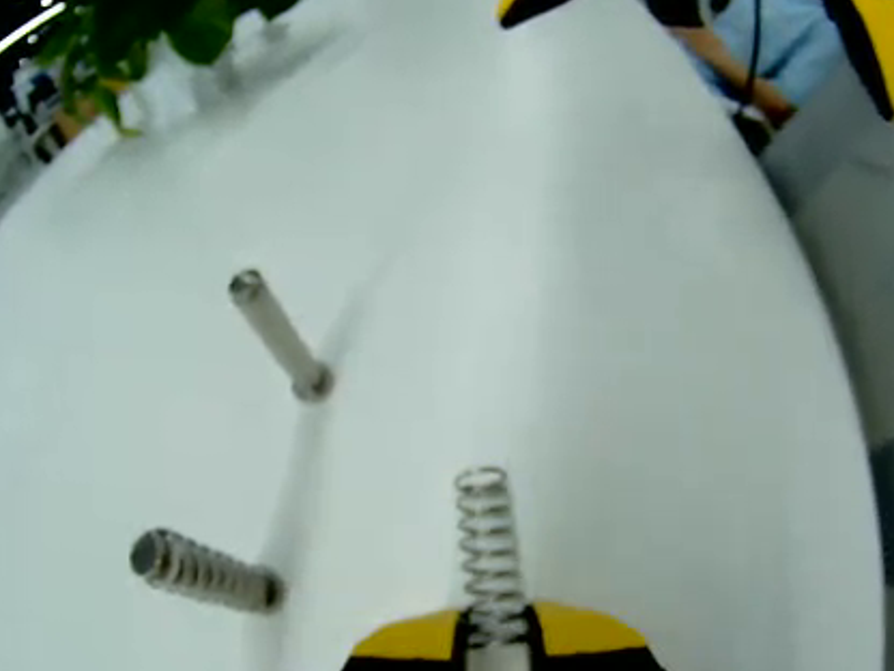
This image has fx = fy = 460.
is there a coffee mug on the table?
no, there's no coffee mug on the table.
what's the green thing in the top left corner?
a leafy plant
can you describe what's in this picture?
a gripper with yellow and black fingers holds a metal coil spring over a white table where two metal pins stand, one bare and one with a spring around it, with green leaves and part of a person at the edges.
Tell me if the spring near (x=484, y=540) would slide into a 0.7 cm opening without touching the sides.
no
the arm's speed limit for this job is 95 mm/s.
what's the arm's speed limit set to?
it's set to 95 mm/s.
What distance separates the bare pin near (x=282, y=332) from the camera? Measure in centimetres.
13.6 cm
